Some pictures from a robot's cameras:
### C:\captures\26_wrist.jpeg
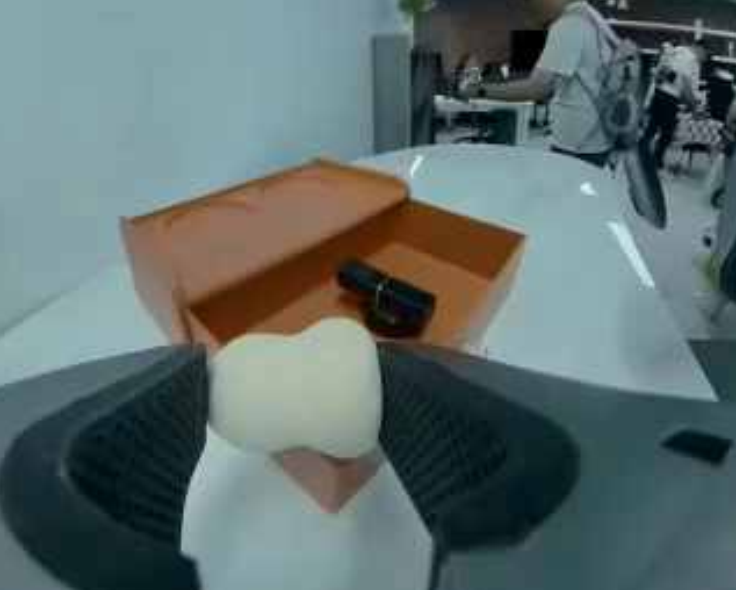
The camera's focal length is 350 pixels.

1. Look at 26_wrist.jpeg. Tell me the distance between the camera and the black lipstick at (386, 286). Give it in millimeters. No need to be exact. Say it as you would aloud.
two hundred sixty millimetres
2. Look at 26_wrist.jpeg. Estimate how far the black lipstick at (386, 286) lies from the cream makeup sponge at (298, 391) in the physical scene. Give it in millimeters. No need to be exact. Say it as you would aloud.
one hundred sixty-five millimetres
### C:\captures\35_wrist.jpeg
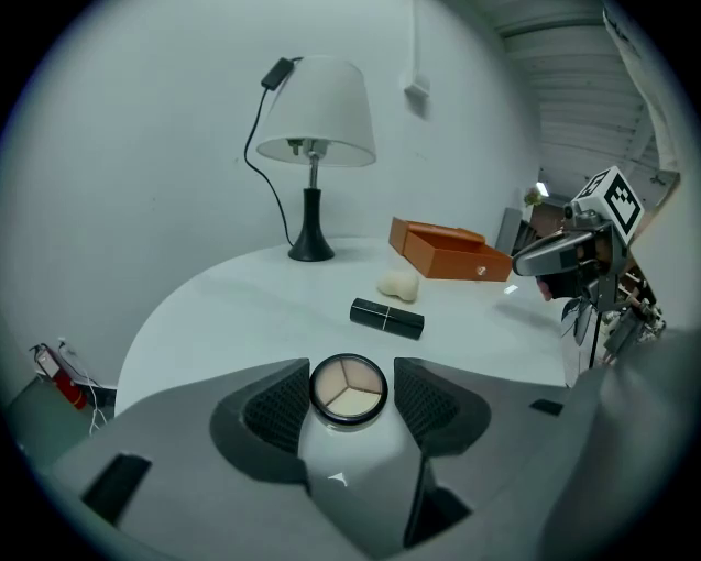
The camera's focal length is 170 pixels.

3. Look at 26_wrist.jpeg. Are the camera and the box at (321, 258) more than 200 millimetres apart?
yes
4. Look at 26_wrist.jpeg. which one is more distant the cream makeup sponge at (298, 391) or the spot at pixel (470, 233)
the spot at pixel (470, 233)
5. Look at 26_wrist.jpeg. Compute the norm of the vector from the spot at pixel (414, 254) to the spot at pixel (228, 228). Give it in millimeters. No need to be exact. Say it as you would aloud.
one hundred ninety-one millimetres
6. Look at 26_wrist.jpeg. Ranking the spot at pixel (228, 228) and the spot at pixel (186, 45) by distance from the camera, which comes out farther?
the spot at pixel (186, 45)
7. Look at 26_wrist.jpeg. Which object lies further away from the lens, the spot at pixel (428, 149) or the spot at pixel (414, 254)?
the spot at pixel (428, 149)
